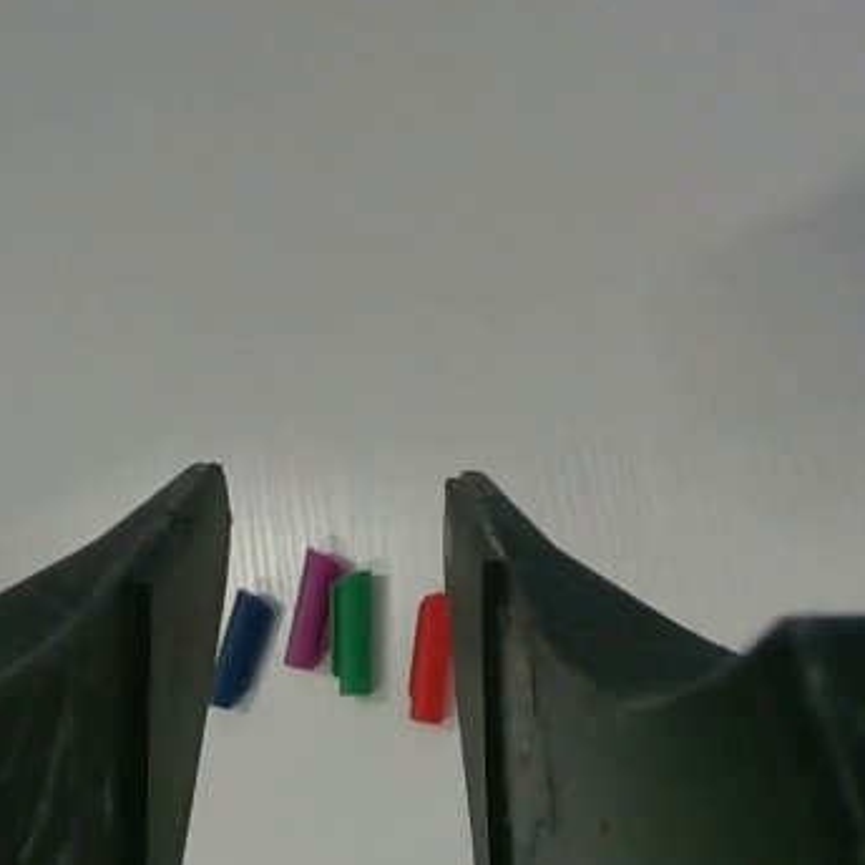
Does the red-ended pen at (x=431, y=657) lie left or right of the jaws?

right

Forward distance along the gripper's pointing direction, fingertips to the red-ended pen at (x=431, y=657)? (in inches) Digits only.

1.9

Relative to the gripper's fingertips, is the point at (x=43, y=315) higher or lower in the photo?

higher

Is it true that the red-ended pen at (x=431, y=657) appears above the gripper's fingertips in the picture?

no

